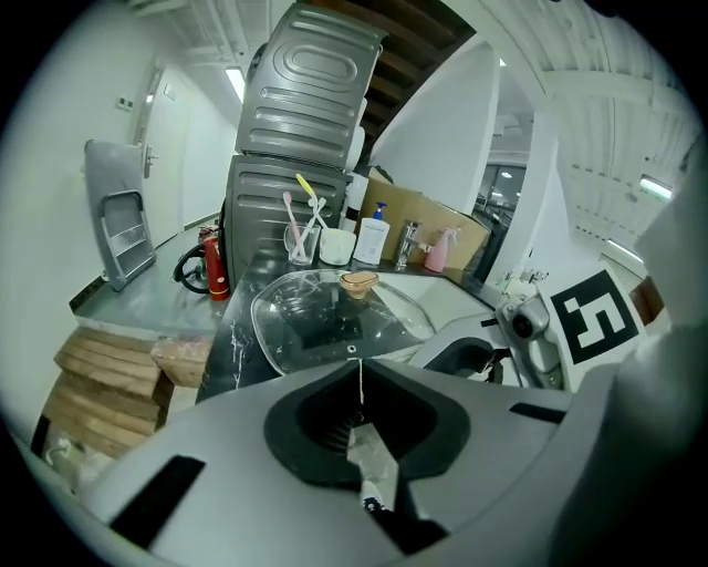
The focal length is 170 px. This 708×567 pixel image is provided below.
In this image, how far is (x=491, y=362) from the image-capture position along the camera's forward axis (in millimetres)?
111

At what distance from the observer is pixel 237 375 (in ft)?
0.445

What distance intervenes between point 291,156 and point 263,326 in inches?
26.71

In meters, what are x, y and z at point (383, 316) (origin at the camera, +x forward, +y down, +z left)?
(0.297, 0.066, -0.051)

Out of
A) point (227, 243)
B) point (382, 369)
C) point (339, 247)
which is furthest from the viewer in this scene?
point (227, 243)

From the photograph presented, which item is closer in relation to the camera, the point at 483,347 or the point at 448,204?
the point at 483,347

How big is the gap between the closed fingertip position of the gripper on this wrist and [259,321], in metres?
0.167

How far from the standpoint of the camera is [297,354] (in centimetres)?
17.9

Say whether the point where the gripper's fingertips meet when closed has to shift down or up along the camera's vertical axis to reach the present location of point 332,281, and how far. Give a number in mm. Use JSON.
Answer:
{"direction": "up", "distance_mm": 49}

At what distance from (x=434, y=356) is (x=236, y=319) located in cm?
24.8

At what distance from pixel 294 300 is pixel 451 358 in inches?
9.49

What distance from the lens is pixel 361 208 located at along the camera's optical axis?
1.031 m

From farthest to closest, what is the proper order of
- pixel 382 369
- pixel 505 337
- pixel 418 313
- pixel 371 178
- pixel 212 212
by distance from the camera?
pixel 212 212 > pixel 371 178 > pixel 418 313 > pixel 505 337 > pixel 382 369

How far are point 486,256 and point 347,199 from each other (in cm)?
158.3

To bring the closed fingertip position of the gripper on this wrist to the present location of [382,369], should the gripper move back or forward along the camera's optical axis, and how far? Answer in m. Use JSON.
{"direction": "back", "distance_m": 0.024}

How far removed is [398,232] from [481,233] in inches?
20.01

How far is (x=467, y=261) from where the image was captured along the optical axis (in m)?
0.873

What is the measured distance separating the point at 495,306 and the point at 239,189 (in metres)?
1.096

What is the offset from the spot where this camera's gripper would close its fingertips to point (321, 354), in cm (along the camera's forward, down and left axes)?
(7.9, 3.7, 4.9)

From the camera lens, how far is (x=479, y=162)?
2.694 ft

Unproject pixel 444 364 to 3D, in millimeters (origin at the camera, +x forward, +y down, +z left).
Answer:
(135, 79, -82)

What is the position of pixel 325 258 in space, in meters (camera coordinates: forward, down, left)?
(0.467, -0.060, 0.084)

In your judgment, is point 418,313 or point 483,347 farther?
point 418,313

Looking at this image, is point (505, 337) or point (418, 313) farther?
point (418, 313)

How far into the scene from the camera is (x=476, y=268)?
4.975 feet

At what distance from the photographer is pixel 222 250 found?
680 mm

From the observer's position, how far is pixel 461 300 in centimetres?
49.8
